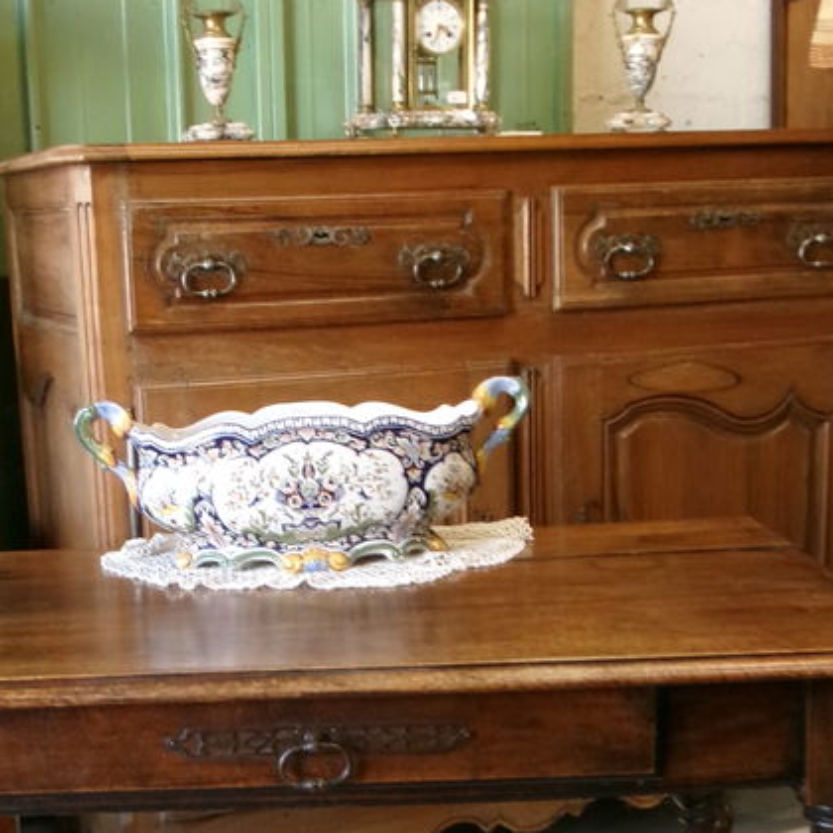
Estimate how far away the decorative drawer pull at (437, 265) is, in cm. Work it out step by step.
Edges: (400, 263), (474, 264)
Actual size ≈ 11.7 cm
Apparent size = √((474 − 400)² + (264 − 263)²) = 74 px
Focal length ≈ 1600 px
Distance = focal length × actual size / apparent size = 1600 × 11.7 / 74 = 253.0 cm
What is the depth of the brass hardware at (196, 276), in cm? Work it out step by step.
Edges: (159, 276), (244, 276)
Actual size ≈ 12.8 cm
Apparent size = 244 − 159 = 85 px
Distance = focal length × actual size / apparent size = 1600 × 12.8 / 85 = 240.9 cm
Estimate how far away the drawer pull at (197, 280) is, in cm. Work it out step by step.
Edges: (161, 276), (243, 276)
Actual size ≈ 12.3 cm
Apparent size = 243 − 161 = 82 px
Distance = focal length × actual size / apparent size = 1600 × 12.3 / 82 = 240.0 cm
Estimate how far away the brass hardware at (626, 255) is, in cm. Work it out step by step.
Edges: (598, 258), (660, 258)
Actual size ≈ 10.2 cm
Apparent size = 660 − 598 = 62 px
Distance = focal length × actual size / apparent size = 1600 × 10.2 / 62 = 263.2 cm
